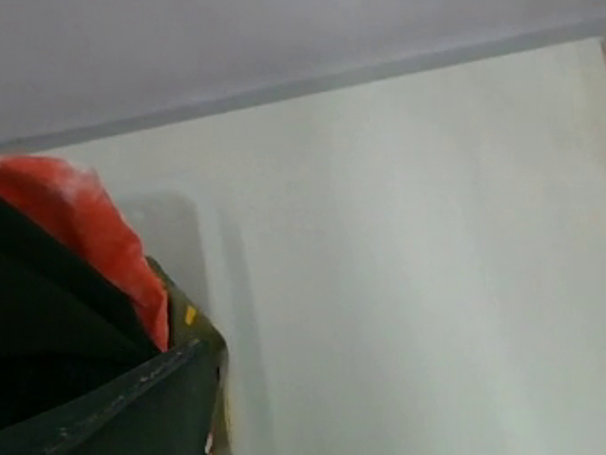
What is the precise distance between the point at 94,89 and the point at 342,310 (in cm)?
29.2

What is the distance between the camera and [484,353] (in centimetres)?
47.4

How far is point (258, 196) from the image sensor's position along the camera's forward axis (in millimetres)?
579

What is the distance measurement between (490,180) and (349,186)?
0.367 ft

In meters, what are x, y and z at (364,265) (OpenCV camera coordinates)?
(0.047, 0.029, 0.529)

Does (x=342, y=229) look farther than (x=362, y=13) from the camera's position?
No

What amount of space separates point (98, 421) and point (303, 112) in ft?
1.733

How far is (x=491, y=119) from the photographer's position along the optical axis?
22.56 inches

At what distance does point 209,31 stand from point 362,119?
141 mm

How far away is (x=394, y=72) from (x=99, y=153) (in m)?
0.262

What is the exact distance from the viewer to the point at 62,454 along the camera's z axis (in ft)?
0.300

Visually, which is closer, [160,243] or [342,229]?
[160,243]

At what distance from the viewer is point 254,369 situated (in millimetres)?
504

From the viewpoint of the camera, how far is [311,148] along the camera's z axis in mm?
593

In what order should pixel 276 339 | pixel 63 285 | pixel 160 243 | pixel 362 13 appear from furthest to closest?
pixel 362 13
pixel 276 339
pixel 160 243
pixel 63 285

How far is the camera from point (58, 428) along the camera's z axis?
0.100 metres

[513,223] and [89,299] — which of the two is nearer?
[89,299]

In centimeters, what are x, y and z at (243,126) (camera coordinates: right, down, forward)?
(-4.9, -8.5, 61.8)

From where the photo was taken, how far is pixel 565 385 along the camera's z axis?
0.450 meters

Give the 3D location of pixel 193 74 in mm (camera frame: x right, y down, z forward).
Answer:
(-92, -130, 629)

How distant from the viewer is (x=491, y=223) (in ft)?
1.720

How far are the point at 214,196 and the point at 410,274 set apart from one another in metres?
0.175

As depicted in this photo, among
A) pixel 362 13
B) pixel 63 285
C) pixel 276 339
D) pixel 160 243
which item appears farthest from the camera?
pixel 362 13
